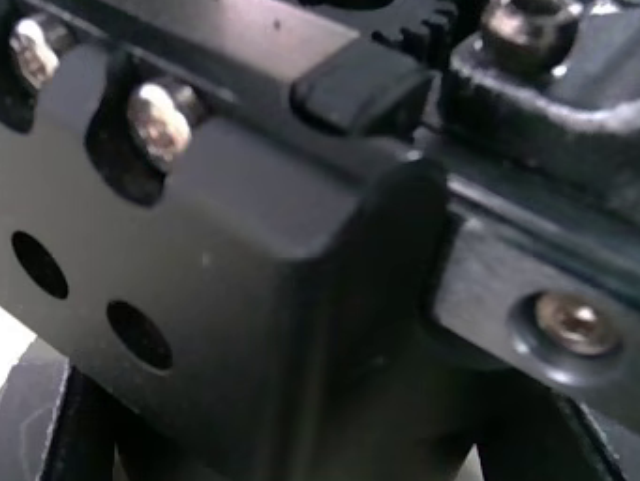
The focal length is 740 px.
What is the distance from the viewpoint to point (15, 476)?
2.29 inches

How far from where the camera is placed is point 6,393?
0.215ft

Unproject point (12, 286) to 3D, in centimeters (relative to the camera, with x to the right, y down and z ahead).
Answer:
(-2.4, 0.4, 5.6)

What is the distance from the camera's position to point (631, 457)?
6.5 centimetres

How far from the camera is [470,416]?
0.070m

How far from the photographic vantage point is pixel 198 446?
54 mm

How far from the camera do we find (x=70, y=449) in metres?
0.062

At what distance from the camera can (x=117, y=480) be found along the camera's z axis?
0.088 meters

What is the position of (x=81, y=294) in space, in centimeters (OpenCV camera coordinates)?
(-1.7, 0.4, 5.2)

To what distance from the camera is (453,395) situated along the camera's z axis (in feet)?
0.206

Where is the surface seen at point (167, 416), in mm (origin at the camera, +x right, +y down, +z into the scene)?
(-11, 13, 54)

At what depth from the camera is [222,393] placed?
0.161 ft
